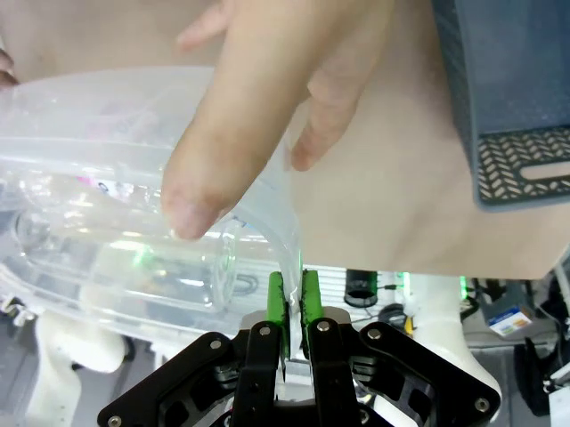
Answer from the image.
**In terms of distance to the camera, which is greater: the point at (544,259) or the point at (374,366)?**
The point at (544,259)

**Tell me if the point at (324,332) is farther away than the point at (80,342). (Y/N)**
N

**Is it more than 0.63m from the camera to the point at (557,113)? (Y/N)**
N

